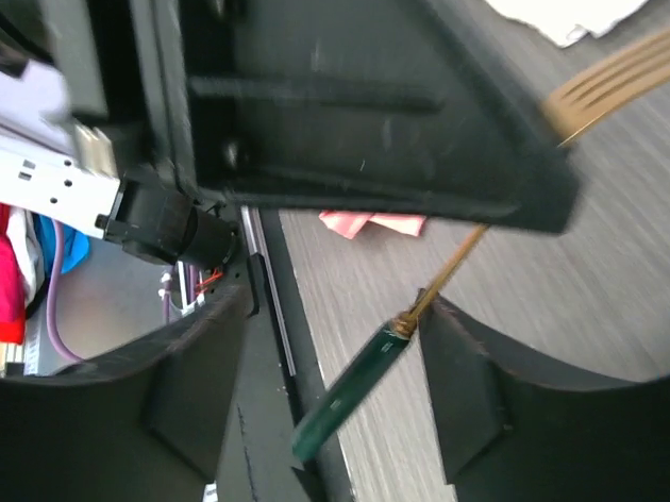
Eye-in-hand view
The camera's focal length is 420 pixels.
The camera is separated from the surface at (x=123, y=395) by seven centimetres.
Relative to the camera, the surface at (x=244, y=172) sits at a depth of nine centimetres.
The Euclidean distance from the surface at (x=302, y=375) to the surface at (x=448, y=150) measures thirty-five centimetres.
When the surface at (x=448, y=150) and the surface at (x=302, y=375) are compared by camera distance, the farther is the surface at (x=302, y=375).
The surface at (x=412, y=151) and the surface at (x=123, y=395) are seven centimetres apart.
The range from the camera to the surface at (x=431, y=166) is eight centimetres.
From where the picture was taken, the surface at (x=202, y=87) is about eight centimetres away.
